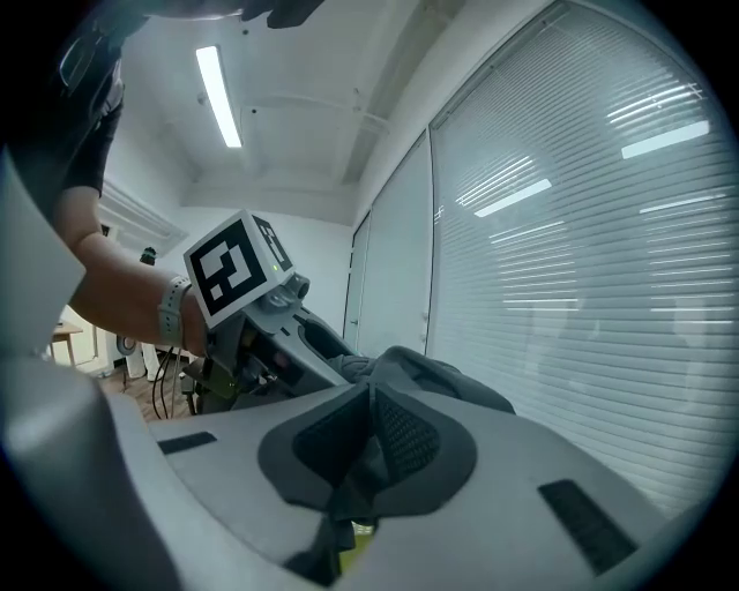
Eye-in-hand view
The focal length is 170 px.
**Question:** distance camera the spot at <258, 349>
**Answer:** About 11.5 cm from the camera.

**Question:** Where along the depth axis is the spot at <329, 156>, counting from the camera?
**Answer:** It's roughly 236.3 cm from the lens.

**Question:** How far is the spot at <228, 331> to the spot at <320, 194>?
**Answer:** About 328.3 cm.

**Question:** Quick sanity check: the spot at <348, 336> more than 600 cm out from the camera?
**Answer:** No.

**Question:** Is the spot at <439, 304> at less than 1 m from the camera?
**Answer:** Yes.

